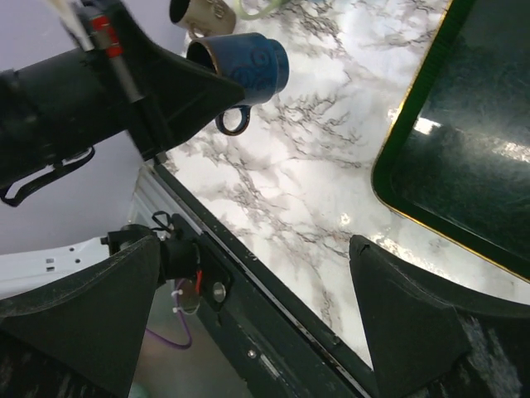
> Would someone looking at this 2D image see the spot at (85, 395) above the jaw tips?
No.
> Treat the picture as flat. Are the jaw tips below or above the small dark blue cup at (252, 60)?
In the picture, the jaw tips are below the small dark blue cup at (252, 60).
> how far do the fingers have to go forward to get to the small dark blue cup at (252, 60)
That'd be 19.2 cm.
